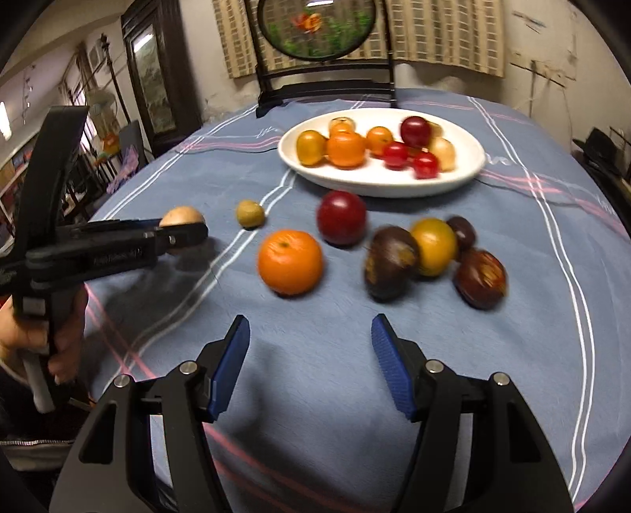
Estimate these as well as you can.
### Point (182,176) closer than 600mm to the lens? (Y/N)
Y

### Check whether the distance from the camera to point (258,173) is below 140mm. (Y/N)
N

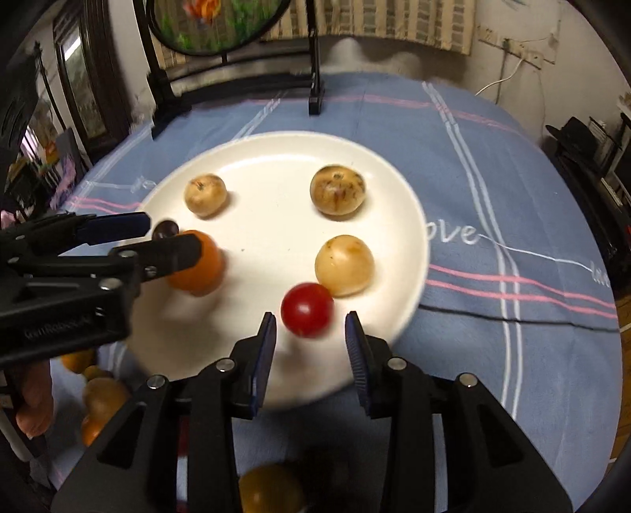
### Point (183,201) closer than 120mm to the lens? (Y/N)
N

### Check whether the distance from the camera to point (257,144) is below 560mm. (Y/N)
Y

